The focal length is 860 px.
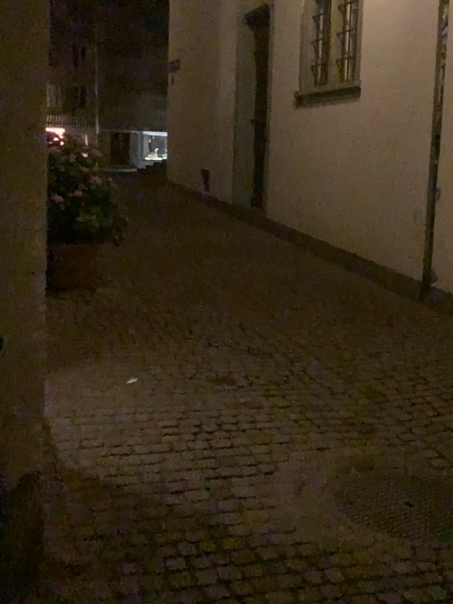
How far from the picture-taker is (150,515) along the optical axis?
3.45 metres

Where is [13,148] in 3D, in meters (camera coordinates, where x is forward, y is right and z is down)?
(2.55, -0.62, -0.45)

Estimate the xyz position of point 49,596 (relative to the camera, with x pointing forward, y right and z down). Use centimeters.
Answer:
(287, -57, 95)

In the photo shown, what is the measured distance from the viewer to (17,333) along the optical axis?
2.67 metres

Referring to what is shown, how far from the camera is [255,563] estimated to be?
314cm

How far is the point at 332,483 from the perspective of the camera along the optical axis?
3867 mm

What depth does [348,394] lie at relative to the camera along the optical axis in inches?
196

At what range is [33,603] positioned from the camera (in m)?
2.82

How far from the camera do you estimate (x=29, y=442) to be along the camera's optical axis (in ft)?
9.51

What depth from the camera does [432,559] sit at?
3.23 m

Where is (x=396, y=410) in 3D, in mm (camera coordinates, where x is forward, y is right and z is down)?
(4747, 944, 601)

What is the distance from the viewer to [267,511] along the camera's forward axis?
356 centimetres
